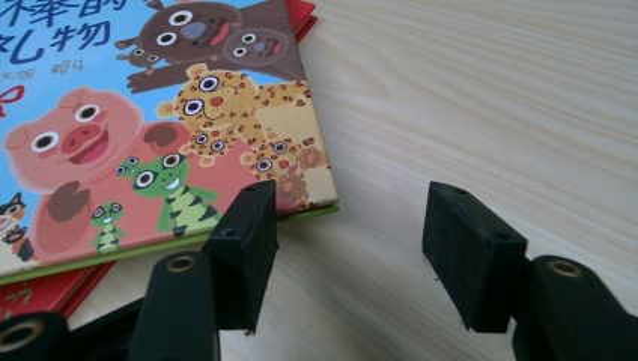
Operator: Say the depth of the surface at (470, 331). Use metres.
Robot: ~0.110 metres.
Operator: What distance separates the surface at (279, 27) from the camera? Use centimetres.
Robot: ~15.7 centimetres.
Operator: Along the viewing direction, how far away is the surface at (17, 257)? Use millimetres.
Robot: ~110 millimetres.
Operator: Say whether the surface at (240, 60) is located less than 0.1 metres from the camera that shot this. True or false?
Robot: False.
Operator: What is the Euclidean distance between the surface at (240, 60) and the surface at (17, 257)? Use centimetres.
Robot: ~11.1 centimetres.
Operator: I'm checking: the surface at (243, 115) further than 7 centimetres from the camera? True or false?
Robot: True.
